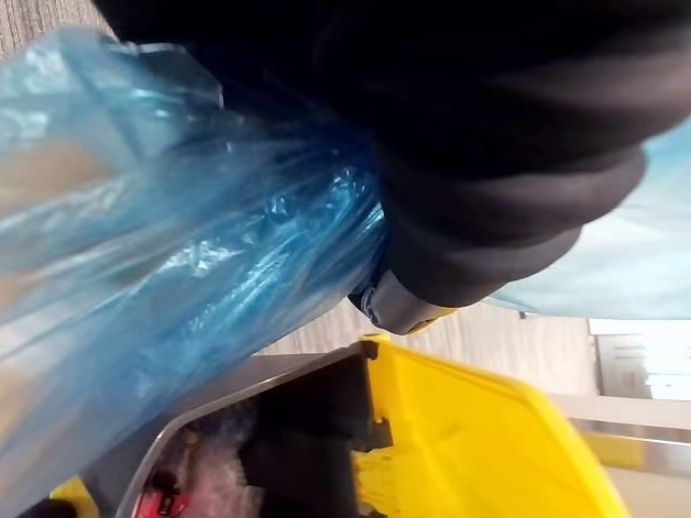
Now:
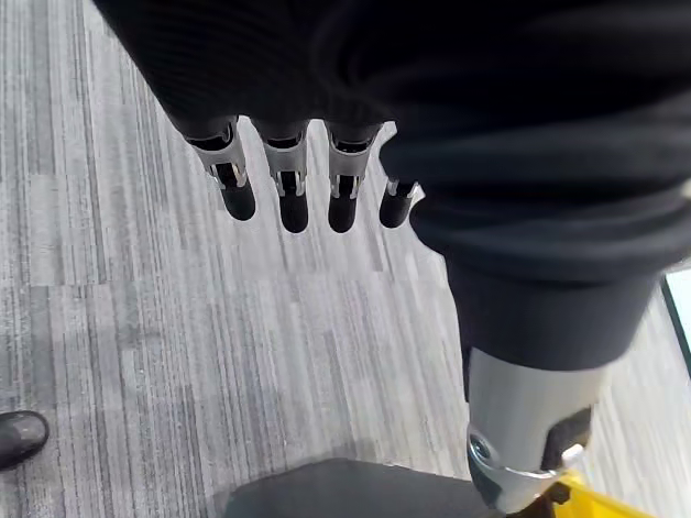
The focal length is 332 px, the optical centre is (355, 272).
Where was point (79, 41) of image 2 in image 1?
out of view
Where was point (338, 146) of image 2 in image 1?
moved
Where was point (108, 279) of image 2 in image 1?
out of view
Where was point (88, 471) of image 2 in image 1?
out of view
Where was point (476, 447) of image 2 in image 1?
moved
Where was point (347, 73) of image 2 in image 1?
on the gripper
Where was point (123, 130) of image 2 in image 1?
out of view
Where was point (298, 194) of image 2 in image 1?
moved
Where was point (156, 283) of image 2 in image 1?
out of view
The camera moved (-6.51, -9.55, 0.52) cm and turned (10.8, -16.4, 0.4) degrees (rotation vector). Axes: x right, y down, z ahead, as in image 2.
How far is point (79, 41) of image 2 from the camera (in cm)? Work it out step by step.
Match in image 1: out of view, so can't triangulate
Depth ≈ 57.9 cm
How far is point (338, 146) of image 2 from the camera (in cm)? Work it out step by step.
Match in image 1: it moved, so can't triangulate
Depth ≈ 13.9 cm
